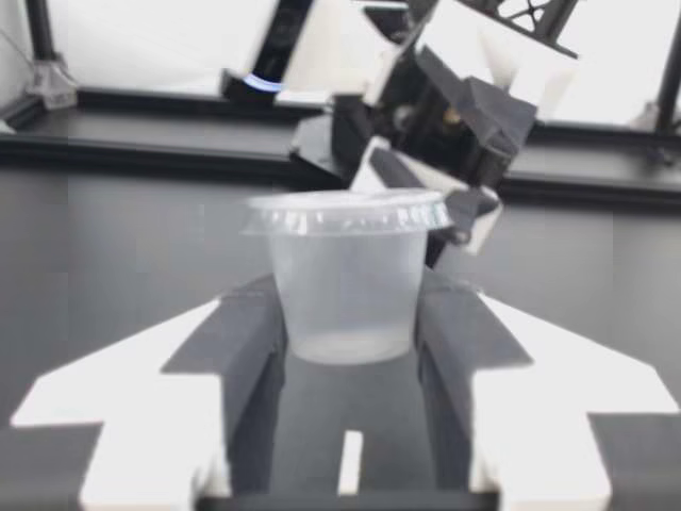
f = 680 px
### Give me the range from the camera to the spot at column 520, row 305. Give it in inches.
19.1 inches

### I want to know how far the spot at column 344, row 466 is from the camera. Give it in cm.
35.3 centimetres

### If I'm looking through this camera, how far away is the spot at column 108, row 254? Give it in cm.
52.5 centimetres

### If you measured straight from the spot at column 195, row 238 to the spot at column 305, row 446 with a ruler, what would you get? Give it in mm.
242 millimetres

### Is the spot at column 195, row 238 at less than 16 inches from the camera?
No

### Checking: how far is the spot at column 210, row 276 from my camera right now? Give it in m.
0.504 metres

